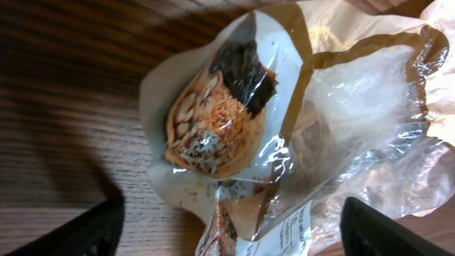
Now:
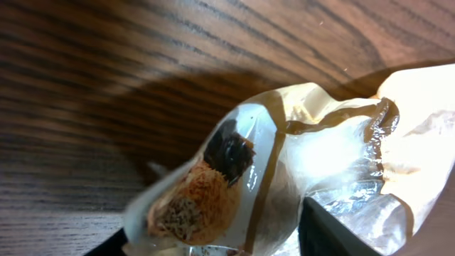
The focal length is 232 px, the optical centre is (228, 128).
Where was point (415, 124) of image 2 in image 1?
out of view
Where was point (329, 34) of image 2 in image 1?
out of view
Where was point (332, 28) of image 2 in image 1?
out of view
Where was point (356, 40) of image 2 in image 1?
out of view
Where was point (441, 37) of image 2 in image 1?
out of view
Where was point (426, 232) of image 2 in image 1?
out of view
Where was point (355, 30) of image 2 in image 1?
out of view
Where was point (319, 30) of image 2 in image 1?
out of view
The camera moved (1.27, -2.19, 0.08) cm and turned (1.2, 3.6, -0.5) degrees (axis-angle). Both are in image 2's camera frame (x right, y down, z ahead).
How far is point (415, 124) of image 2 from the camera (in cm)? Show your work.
Match in image 1: out of view, so can't triangulate
Depth ~ 12.0 cm
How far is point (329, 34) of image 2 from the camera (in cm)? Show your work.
Match in image 1: out of view, so can't triangulate
Depth ~ 8.7 cm
